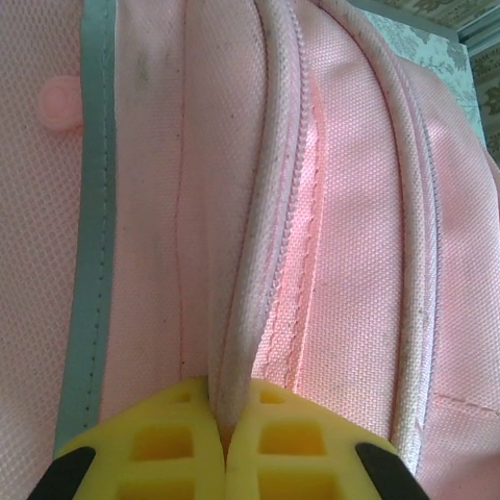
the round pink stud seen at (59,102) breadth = 1.1 centimeters
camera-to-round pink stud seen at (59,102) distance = 10.0 centimeters
